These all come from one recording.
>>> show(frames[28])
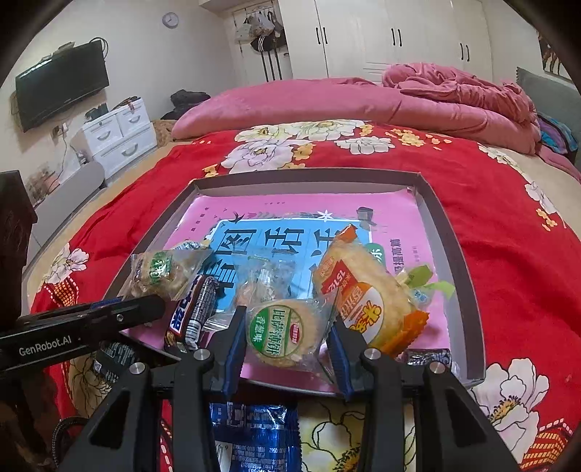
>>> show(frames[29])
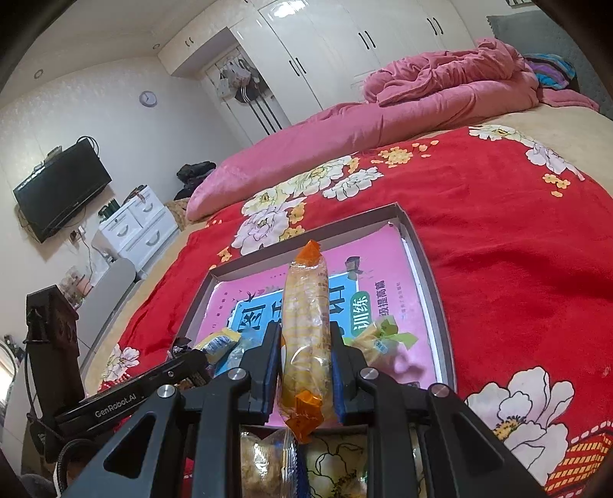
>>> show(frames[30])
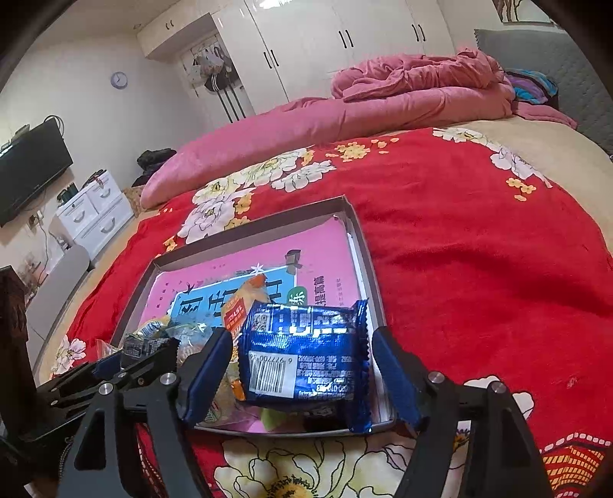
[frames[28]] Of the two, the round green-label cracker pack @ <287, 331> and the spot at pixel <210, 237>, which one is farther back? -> That would be the spot at pixel <210, 237>.
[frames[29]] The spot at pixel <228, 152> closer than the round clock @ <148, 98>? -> no
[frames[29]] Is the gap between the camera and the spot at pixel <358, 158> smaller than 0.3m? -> no
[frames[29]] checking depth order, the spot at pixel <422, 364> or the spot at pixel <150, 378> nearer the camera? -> The spot at pixel <150, 378> sits closer.
